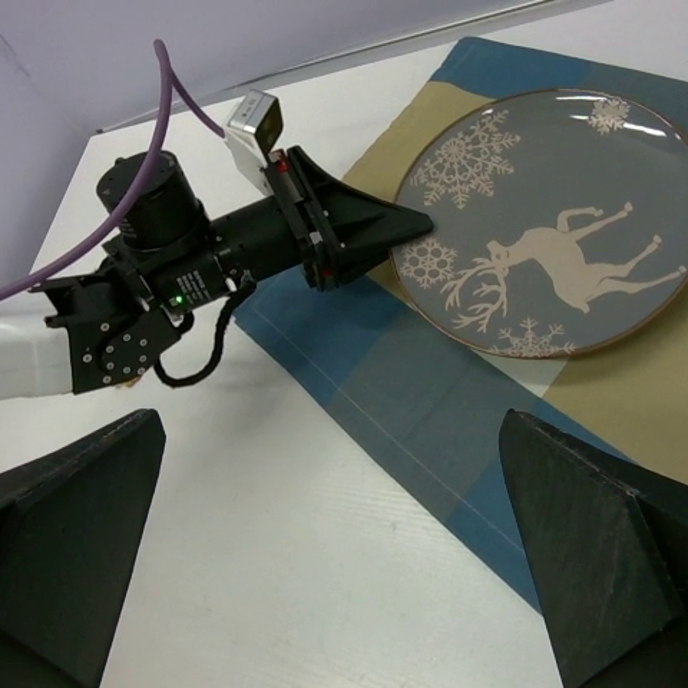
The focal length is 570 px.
The grey snowflake plate at (566,199) is, relative to the gripper in this image, on the right.
In the image, the sideways direction away from the placemat at (684,397) for the gripper is left.
In this shot, the vertical image direction of the grey snowflake plate at (566,199) with respect to the placemat at (684,397) is up.
